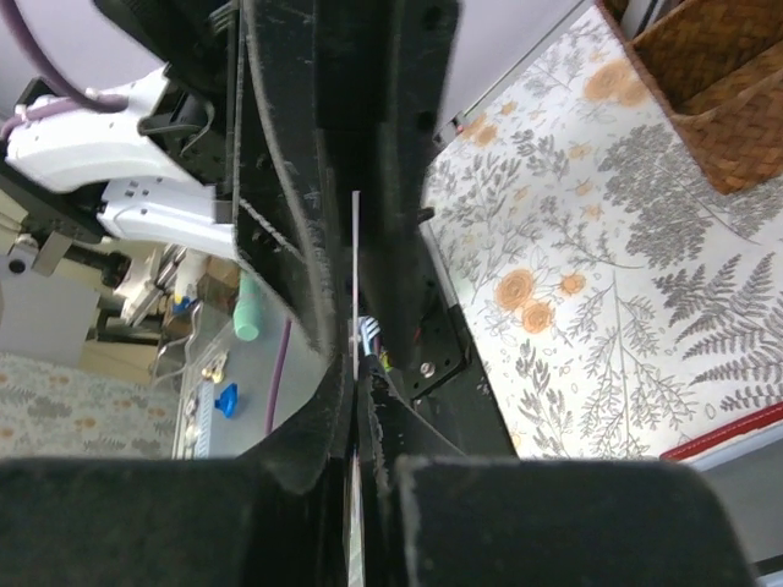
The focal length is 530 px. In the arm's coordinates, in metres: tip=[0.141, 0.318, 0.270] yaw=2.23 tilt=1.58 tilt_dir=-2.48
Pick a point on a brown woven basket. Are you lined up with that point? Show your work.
Brown woven basket: pixel (753, 66)
Where the gripper would land if lowered vertically: (715, 543)
Offset right in the image ≈ 0.152 m
Offset up in the image ≈ 0.294 m
Image right, in the arm's axes = (cos(yaw), sin(yaw)) = (cos(2.23), sin(2.23)) = (-0.612, 0.790)
Image up, in the arm's axes = (-sin(yaw), cos(yaw)) = (-0.790, -0.612)
Move = offset right * image right + offset up * image up = 0.152 * (-0.612, 0.790) + 0.294 * (-0.790, -0.612) = (-0.325, -0.060) m
New position = tip + move = (0.141, 0.318) + (-0.325, -0.060) = (-0.184, 0.258) m
Distance to move = sqrt((-0.325)^2 + (-0.060)^2) = 0.330 m
Lined up (within 0.02 m)? 0.330 >= 0.02, so no
